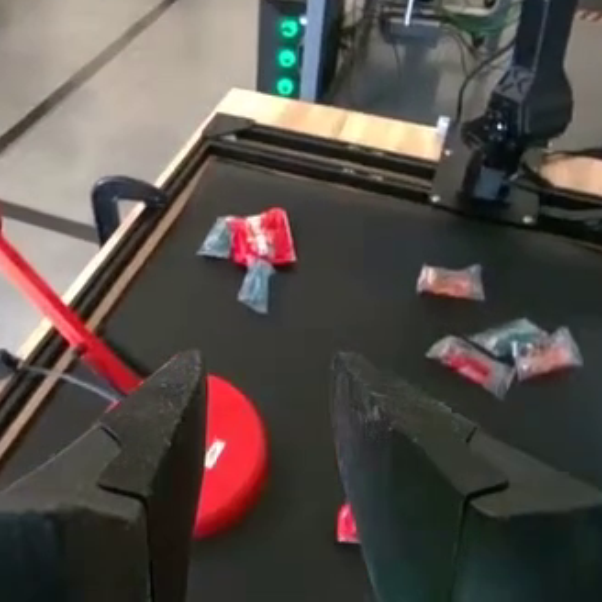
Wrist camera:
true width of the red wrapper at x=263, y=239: 7cm.
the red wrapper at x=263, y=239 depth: 69cm.
